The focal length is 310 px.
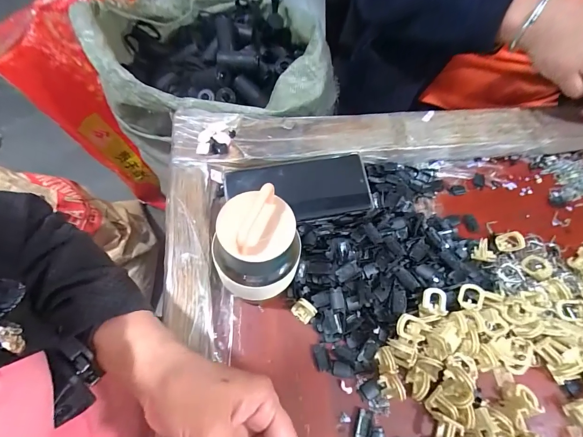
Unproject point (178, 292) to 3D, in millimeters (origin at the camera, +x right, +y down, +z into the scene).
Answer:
(-110, 72, 298)

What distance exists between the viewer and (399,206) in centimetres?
35.0

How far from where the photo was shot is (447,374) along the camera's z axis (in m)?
0.280

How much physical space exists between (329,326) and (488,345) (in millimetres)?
151

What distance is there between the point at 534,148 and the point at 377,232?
0.275 m

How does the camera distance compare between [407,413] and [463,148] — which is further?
[463,148]

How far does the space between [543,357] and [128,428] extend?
390mm

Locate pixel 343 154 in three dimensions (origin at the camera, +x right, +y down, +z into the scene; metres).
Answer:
(0.063, -0.078, 0.372)

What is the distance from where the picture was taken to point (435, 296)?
30.7 cm

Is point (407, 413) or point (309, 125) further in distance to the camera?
point (309, 125)

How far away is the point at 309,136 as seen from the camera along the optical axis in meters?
0.381

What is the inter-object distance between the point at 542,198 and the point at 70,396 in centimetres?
53.1

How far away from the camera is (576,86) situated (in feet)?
1.079

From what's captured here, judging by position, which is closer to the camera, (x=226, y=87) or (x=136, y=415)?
(x=136, y=415)

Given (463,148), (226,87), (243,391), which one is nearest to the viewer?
(243,391)

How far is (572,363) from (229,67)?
0.567 metres

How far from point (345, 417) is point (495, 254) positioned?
239 mm

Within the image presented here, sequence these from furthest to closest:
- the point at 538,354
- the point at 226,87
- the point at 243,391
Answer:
1. the point at 226,87
2. the point at 538,354
3. the point at 243,391

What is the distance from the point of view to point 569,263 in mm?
345

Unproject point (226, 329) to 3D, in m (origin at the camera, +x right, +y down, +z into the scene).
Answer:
(-0.063, 0.109, 0.299)

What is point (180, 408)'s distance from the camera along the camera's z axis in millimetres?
179

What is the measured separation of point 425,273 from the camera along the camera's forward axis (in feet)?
1.023

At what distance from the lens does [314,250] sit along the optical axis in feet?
1.054
